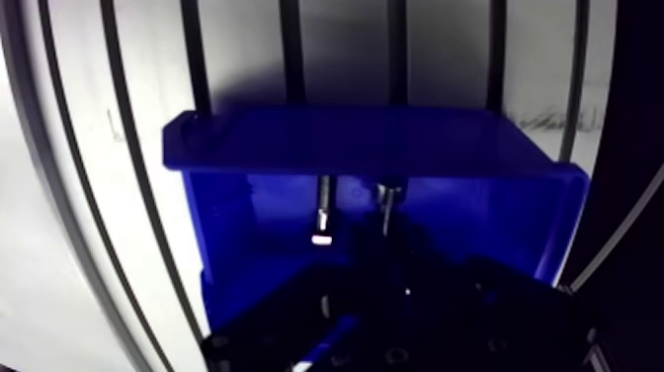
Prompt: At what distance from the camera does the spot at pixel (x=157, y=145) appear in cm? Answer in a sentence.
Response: The camera is 20 cm from the spot at pixel (x=157, y=145).

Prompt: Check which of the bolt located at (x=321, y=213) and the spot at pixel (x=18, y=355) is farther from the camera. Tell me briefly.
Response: The spot at pixel (x=18, y=355).

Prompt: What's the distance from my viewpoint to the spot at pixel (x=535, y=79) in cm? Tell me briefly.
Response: Close to 16 cm.

